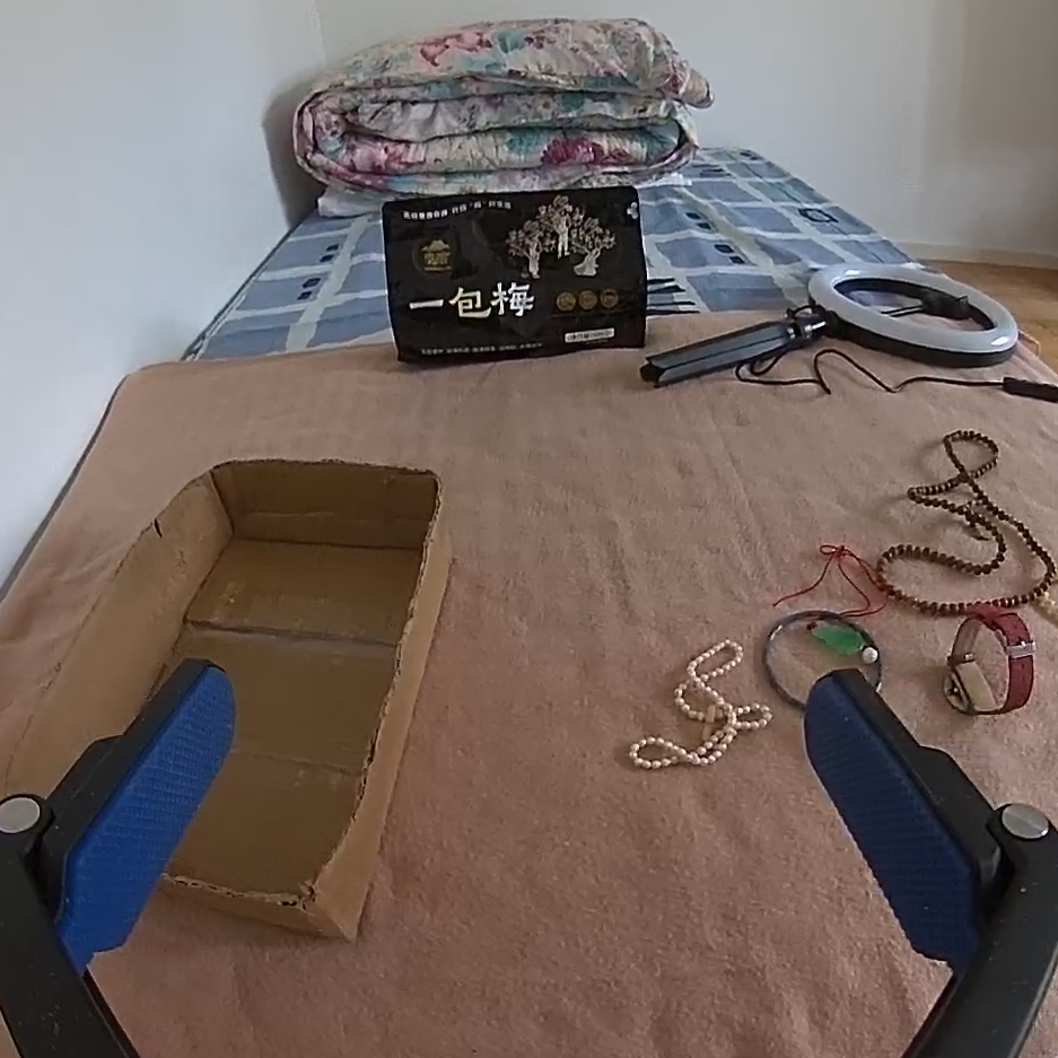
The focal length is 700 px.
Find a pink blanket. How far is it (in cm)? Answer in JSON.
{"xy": [670, 970], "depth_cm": 22.4}
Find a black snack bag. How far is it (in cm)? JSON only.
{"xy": [482, 271], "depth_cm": 60.9}
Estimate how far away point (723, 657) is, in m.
0.354
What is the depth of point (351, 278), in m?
0.917
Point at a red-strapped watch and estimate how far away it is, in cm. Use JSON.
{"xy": [971, 694], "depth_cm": 30.0}
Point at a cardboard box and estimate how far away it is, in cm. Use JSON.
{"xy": [306, 577], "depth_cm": 41.7}
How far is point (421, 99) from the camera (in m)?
1.083
